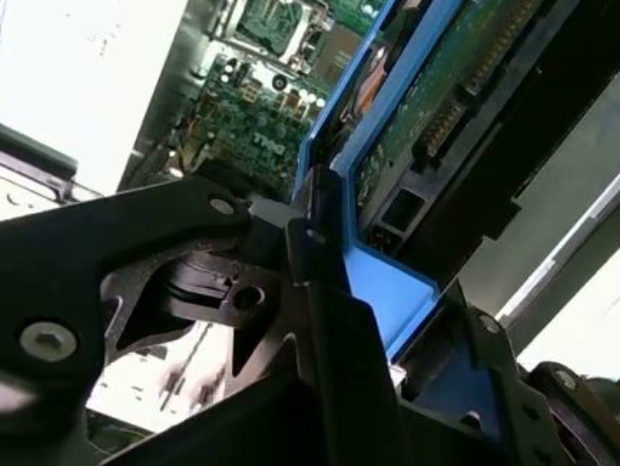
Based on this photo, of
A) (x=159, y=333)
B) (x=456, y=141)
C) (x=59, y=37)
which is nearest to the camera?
(x=159, y=333)

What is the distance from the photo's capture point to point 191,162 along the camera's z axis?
0.449 meters

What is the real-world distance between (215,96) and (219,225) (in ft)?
1.151

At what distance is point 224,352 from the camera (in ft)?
1.861

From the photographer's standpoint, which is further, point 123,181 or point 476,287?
point 476,287

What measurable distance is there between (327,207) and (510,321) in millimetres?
237

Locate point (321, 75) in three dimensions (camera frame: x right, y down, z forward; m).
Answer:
(0.009, -0.116, 0.425)

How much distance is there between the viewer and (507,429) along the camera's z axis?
0.089m

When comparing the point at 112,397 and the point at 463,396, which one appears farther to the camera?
the point at 112,397

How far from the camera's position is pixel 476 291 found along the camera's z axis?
394 mm

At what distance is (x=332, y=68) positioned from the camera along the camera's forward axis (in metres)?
0.422

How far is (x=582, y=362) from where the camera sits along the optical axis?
56.1 centimetres

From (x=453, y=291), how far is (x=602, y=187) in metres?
0.217

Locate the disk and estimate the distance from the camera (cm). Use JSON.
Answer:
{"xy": [448, 85], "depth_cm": 12.6}

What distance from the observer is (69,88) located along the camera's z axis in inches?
11.67

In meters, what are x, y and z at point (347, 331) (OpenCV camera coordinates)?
(0.006, 0.016, 0.089)

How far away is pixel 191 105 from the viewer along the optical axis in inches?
17.31

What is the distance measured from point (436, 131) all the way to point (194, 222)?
58mm
